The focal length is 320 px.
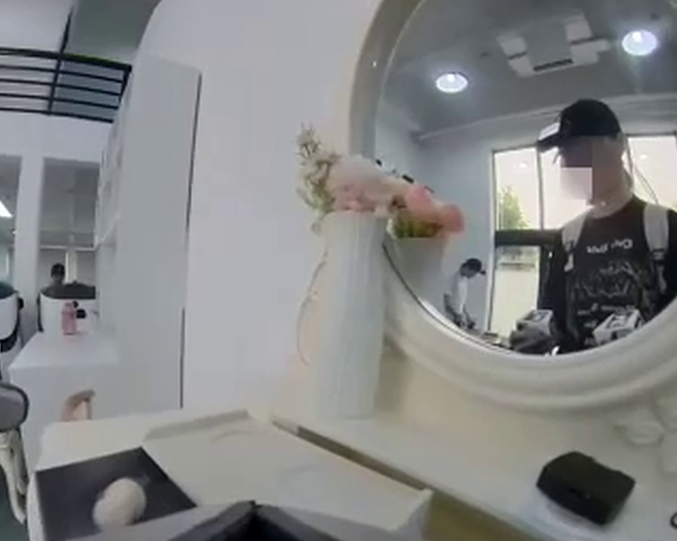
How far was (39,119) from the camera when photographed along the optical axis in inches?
87.24

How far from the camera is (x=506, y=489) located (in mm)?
214

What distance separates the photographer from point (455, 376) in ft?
1.122

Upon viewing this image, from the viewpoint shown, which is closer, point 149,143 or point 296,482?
point 296,482

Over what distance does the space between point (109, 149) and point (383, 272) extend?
5.442ft

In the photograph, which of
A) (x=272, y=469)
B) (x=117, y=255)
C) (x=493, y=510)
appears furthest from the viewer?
(x=117, y=255)

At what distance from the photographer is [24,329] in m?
1.912

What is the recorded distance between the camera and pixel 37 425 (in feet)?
2.110

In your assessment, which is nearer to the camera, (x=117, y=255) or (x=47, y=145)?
(x=117, y=255)

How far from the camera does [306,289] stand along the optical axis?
573mm

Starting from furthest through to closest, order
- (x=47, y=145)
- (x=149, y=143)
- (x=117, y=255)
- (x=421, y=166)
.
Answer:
(x=47, y=145) → (x=149, y=143) → (x=117, y=255) → (x=421, y=166)

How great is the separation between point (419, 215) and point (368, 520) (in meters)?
0.320

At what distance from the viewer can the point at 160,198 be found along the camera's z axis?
103.4cm

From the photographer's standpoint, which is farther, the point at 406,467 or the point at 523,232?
the point at 523,232

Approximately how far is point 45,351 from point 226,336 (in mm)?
848

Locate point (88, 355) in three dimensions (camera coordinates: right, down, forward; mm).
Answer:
(-901, 270, 907)

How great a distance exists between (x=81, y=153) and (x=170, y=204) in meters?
2.488

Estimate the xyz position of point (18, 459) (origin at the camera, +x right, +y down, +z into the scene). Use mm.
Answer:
(-1296, 711, 737)

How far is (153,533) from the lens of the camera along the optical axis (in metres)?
0.057

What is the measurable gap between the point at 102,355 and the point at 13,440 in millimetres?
594

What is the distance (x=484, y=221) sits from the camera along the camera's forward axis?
0.399m

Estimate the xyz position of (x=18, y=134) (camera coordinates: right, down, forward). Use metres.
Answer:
(-2.791, -1.495, 2.069)

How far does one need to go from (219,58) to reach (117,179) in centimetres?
56.9
